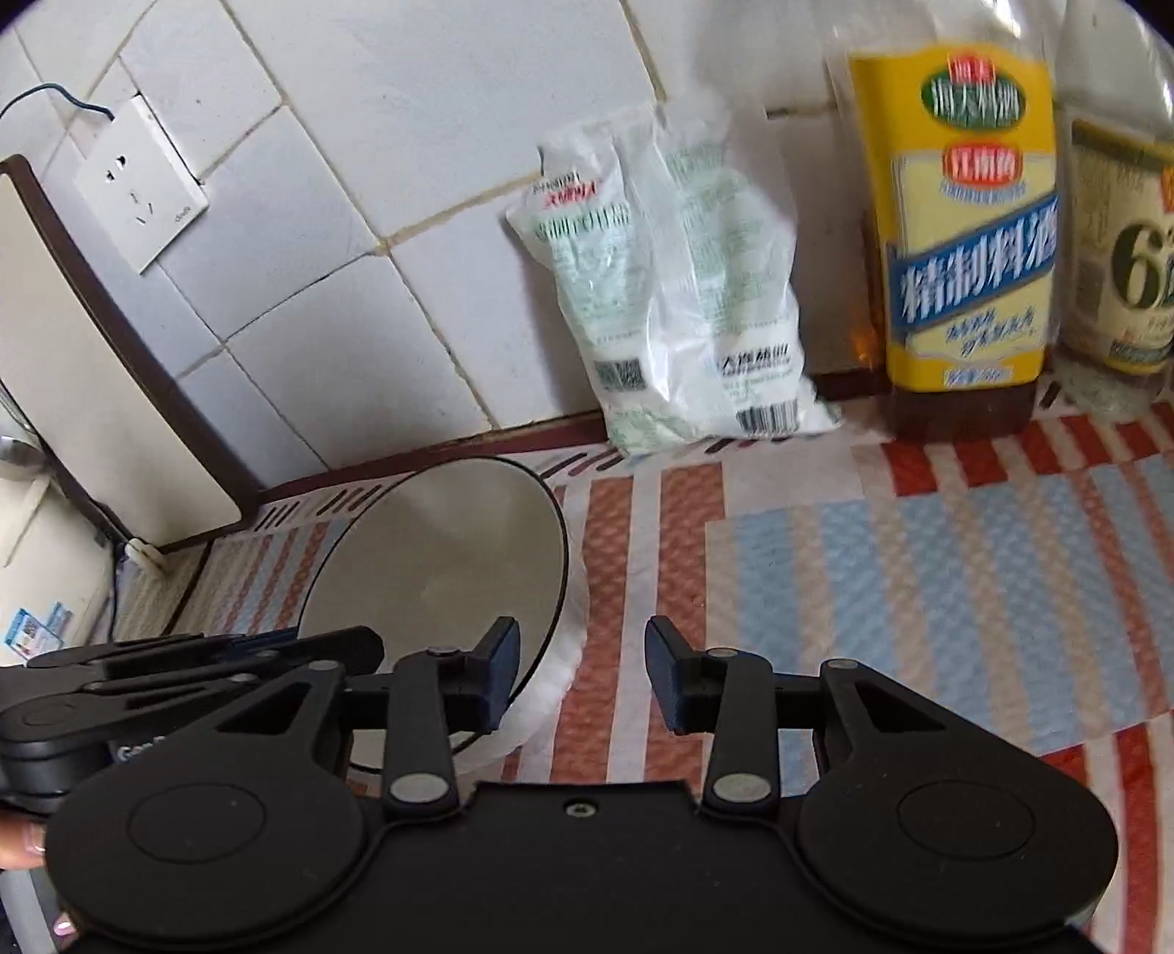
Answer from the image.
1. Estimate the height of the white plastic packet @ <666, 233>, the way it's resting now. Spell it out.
Fourteen centimetres.
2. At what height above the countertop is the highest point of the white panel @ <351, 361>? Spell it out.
Twelve centimetres.
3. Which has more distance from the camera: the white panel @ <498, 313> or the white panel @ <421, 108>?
The white panel @ <498, 313>.
